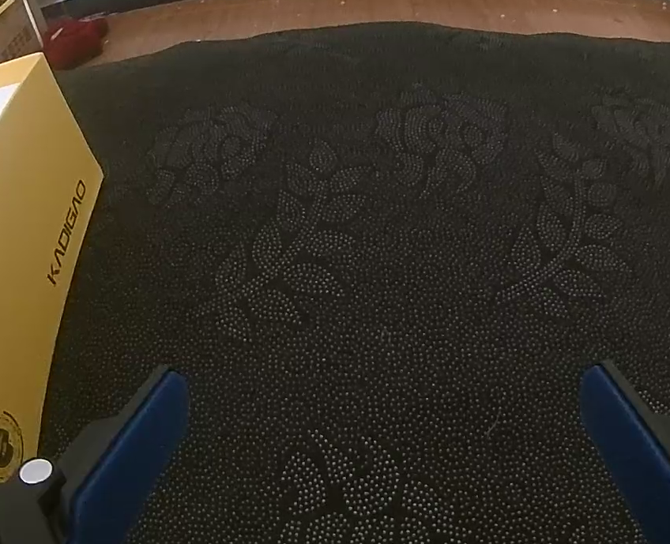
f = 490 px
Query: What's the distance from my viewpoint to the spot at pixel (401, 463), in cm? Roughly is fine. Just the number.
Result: 20
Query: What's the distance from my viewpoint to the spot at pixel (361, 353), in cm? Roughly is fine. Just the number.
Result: 24
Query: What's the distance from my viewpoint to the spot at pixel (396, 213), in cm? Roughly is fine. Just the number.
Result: 28
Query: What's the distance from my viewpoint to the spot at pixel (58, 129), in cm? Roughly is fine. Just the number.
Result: 25
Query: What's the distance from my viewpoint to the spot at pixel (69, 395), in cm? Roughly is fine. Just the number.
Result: 23
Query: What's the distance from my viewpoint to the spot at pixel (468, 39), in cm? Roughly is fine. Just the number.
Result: 38
